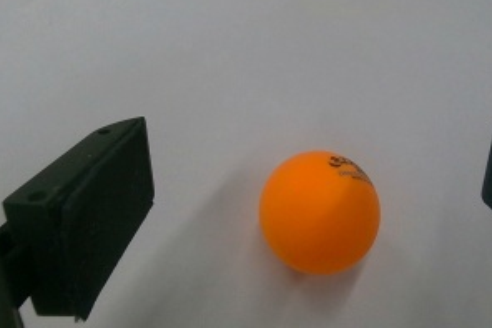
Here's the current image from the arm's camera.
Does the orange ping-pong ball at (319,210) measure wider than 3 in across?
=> No.
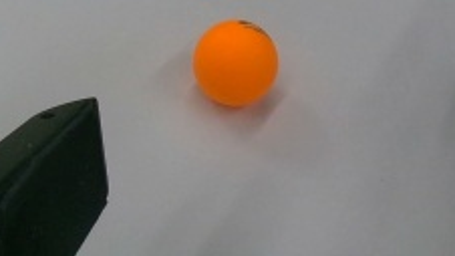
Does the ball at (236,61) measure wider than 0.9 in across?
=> Yes.
